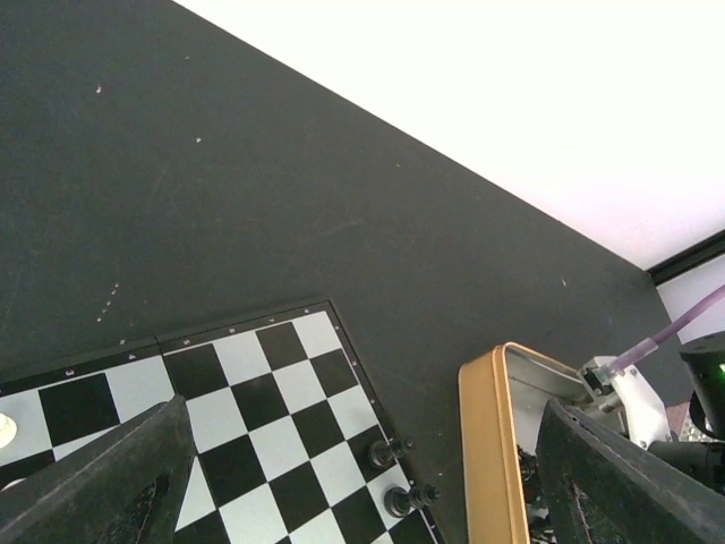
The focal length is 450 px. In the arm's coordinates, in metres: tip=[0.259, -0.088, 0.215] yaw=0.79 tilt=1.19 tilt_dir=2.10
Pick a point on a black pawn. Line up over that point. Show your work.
Black pawn: at (399, 501)
Where the gripper would land: (157, 536)
Offset right in the image ≈ 0.142 m
Offset up in the image ≈ 0.029 m
Image right, in the arm's axes = (cos(yaw), sin(yaw)) = (cos(0.79), sin(0.79)) = (0.704, 0.710)
Image up, in the arm's axes = (-sin(yaw), cos(yaw)) = (-0.710, 0.704)
Move = offset right × image right + offset up × image up = 0.142 × (0.704, 0.710) + 0.029 × (-0.710, 0.704) = (0.079, 0.121) m
Target = tip + move = (0.259, -0.088) + (0.079, 0.121) = (0.338, 0.033) m
Length of the move = √(0.079² + 0.121²) = 0.145 m
Lined up before moving (within 0.02 m)? 0.145 ≥ 0.02, so no
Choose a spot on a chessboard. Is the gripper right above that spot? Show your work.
Chessboard: at (288, 416)
Where the gripper would land: (157, 536)
Offset right in the image ≈ 0.060 m
Offset up in the image ≈ 0.073 m
Image right, in the arm's axes = (cos(yaw), sin(yaw)) = (cos(0.79), sin(0.79)) = (0.704, 0.710)
Image up, in the arm's axes = (-sin(yaw), cos(yaw)) = (-0.710, 0.704)
Move = offset right × image right + offset up × image up = 0.060 × (0.704, 0.710) + 0.073 × (-0.710, 0.704) = (-0.010, 0.094) m
Target = tip + move = (0.259, -0.088) + (-0.010, 0.094) = (0.249, 0.006) m
Length of the move = √((-0.010)² + 0.094²) = 0.095 m
Lined up (within 0.02 m)? 0.095 ≥ 0.02, so no
